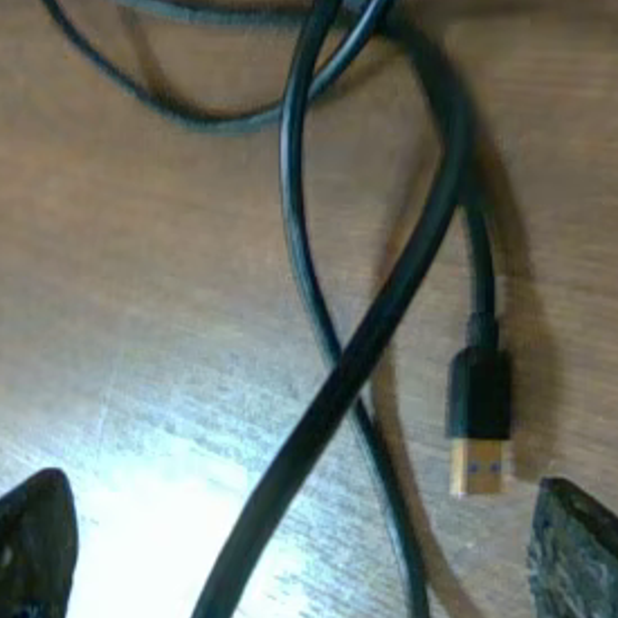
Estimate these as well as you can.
From the lens, the small plug near x=482, y=394 is about 16.8cm away.
In the real world, the longest dimension of the small plug near x=482, y=394 is about 3.4cm.
Side to side, the width of the small plug near x=482, y=394 is about 1.4cm.
